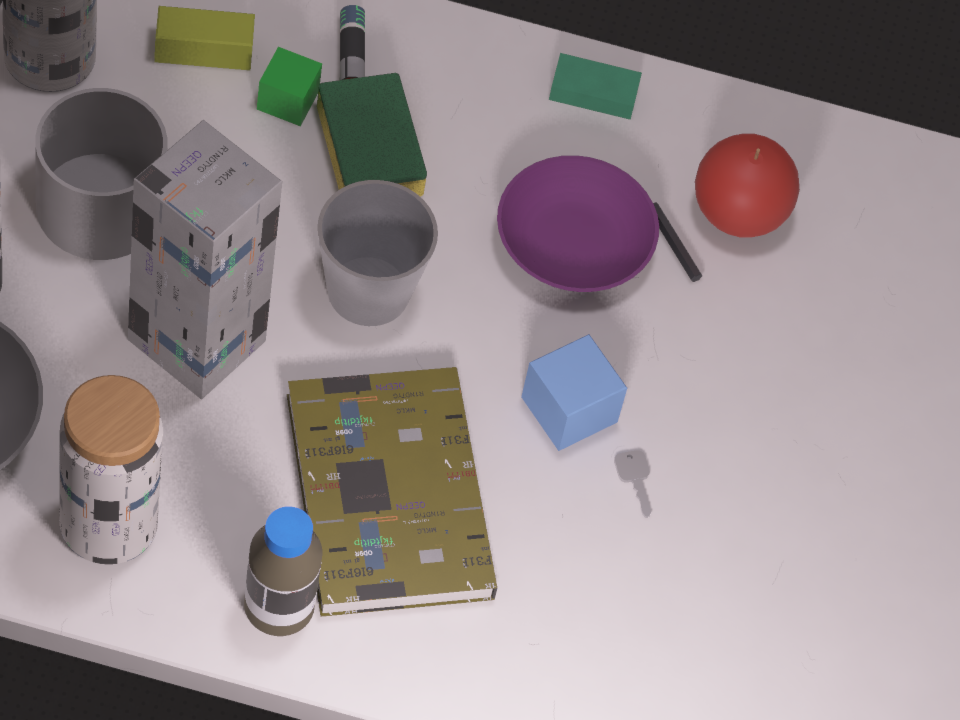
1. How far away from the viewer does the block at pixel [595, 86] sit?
8.0 ft
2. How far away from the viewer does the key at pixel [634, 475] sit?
7.5 ft
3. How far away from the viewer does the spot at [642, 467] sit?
7.5 ft
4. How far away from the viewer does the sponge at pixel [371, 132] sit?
7.8 ft
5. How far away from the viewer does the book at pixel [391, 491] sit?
7.4 ft
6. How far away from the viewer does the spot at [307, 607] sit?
7.2 ft
